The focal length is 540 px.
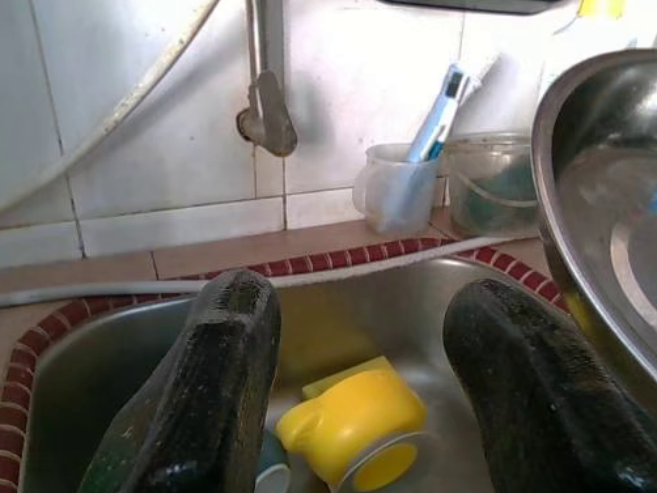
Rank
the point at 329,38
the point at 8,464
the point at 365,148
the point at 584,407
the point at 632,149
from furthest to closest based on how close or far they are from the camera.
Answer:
the point at 365,148 > the point at 329,38 > the point at 8,464 > the point at 632,149 > the point at 584,407

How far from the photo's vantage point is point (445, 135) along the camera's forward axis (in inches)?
19.06

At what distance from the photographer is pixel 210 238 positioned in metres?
0.510

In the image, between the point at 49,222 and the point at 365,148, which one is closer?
the point at 49,222

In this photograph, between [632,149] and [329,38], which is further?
[329,38]

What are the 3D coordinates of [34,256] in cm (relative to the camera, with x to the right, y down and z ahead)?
(-25.4, 0.9, 45.0)

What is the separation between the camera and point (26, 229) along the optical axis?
17.28 inches

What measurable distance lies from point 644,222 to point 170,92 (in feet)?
1.209

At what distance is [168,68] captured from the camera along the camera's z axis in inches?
15.61

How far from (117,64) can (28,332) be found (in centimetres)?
21.6

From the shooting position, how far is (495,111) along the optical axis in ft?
1.911

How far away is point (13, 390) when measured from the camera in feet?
1.034

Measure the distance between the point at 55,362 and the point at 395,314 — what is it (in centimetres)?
30.0

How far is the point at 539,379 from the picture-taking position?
69mm

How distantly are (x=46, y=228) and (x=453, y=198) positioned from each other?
1.210 feet

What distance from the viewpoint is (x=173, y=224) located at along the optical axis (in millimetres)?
489

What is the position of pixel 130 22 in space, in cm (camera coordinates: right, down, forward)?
(-15.4, -17.4, 41.1)

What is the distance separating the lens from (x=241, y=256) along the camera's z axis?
19.06 inches

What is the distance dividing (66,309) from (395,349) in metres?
0.309

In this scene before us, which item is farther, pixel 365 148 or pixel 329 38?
pixel 365 148

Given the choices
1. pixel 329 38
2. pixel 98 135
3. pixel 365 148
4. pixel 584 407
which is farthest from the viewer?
pixel 365 148

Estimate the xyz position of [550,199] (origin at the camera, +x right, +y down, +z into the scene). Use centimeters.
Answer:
(6.6, -1.4, 15.8)

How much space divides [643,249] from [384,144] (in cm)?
37.0
